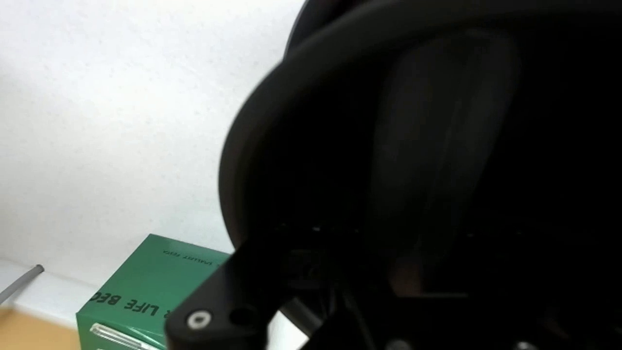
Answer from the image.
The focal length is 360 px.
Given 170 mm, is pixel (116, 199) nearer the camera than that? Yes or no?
No
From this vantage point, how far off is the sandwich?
This image doesn't seem to have a sandwich in it.
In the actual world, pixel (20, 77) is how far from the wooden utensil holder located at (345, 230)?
I don't see the wooden utensil holder anywhere in the frame.
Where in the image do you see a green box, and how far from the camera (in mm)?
(151, 287), 338 mm
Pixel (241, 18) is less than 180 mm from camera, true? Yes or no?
No
